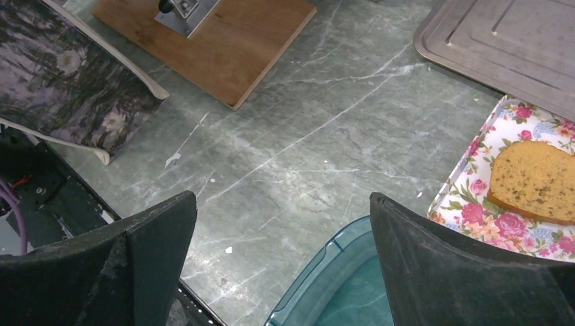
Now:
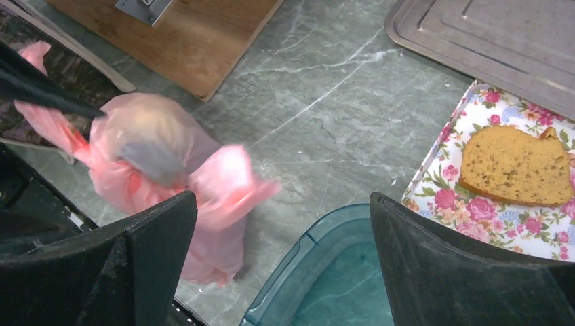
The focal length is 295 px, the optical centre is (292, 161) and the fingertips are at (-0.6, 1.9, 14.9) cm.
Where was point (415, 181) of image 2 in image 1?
[441, 194]
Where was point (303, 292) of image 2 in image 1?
[325, 300]
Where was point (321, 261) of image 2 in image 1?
[344, 270]
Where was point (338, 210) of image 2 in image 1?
[361, 219]
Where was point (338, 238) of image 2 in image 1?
[362, 247]
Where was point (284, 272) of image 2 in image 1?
[307, 279]
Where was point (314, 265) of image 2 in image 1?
[336, 273]
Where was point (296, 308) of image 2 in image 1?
[318, 316]
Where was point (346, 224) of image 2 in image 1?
[369, 234]
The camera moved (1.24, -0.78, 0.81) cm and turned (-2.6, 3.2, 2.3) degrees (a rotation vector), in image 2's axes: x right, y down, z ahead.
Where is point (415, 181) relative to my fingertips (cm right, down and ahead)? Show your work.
Match in image 1: (441, 194)
Lens distortion: small
Without the rotation = (441, 194) rotated by (2.6, -3.2, -2.3) degrees = (421, 174)
Parallax in y = 174 − 181 = -7 px, too small to triangulate
Depth by eye ≈ 36.3 cm
Right of the camera = (x − centre x) × depth ÷ focal length = (415 − 292) × 36.3 ÷ 295 = 15.1 cm
Down from the camera = (y − centre y) × depth ÷ focal length = (181 − 161) × 36.3 ÷ 295 = 2.5 cm
Offset = (right, down, depth) − fingertips = (15.1, 2.5, 36.3) − (-0.6, 1.9, 14.9) = (15.7, 0.6, 21.4) cm
Would the fingertips close on that exact spot? no
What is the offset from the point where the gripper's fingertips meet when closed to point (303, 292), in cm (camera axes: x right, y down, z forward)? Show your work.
Match in image 1: (325, 300)
Lens distortion: small
Without the rotation = (325, 300) rotated by (2.6, -3.2, -2.3) degrees = (313, 282)
Parallax in x = 313 − 303 = 10 px
Pixels from centre = 313 − 292 = 21 px
Depth = (focal length × move right − pixels from centre × move ahead) ÷ parallax = (295 × 1.24 − 21 × 0.81) ÷ 10 = (365.8 − 17.01) ÷ 10 = 348.79 ÷ 10 = 34.9 cm
Right of the camera = (x − centre x) × depth ÷ focal length = (303 − 292) × 34.9 ÷ 295 = 1.3 cm
Down from the camera = (y − centre y) × depth ÷ focal length = (292 − 161) × 34.9 ÷ 295 = 15.5 cm
Offset = (right, down, depth) − fingertips = (1.3, 15.5, 34.9) − (-0.6, 1.9, 14.9) = (1.9, 13.6, 20.0) cm
Would the fingertips close on that exact spot? no
